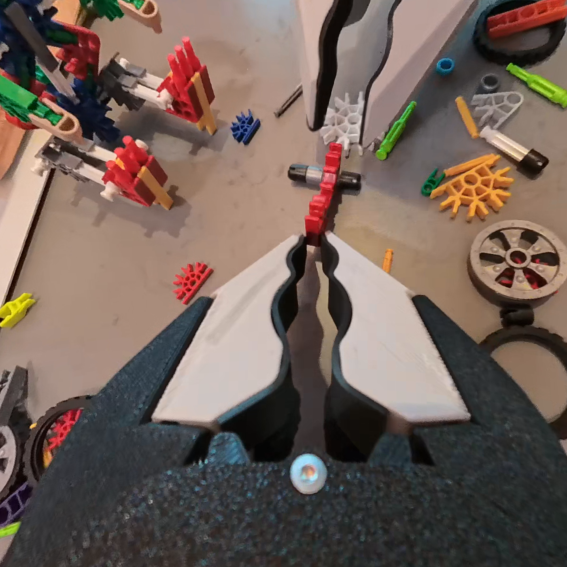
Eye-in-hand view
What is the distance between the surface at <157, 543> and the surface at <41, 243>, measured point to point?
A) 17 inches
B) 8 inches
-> B)
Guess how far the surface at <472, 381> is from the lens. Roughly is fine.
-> 3 inches
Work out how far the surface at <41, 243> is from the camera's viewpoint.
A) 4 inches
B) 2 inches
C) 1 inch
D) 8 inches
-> D)
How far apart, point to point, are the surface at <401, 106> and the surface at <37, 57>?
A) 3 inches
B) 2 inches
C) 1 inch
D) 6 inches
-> D)
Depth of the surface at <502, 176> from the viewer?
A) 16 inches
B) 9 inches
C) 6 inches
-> C)
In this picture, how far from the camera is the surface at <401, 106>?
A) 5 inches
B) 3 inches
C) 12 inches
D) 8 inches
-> A)
